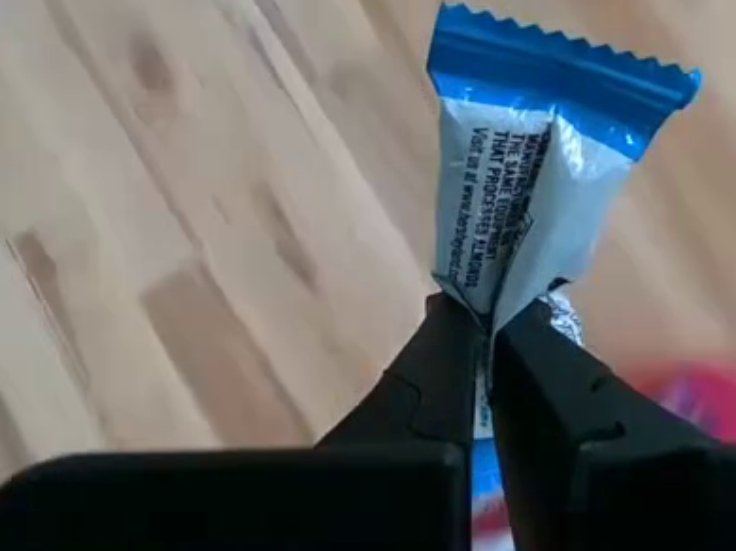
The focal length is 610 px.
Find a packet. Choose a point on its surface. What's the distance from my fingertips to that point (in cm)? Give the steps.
Where the fingertips would meet: pixel (490, 320), depth ≈ 10.9 cm
Packet: pixel (559, 104), depth ≈ 8.3 cm
Forward = object depth - fingertip depth = 8.3 - 10.9 = -2.6 cm
Right of the fingertips ≈ 0.7 cm
Down from the fingertips ≈ -3.4 cm
Total distance = √(forward² + right² + down²) = √((-2.6)² + 0.7² + (-3.4)²) = 4.3 cm
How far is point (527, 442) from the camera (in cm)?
7.6
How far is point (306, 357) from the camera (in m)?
0.30
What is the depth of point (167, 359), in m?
0.31
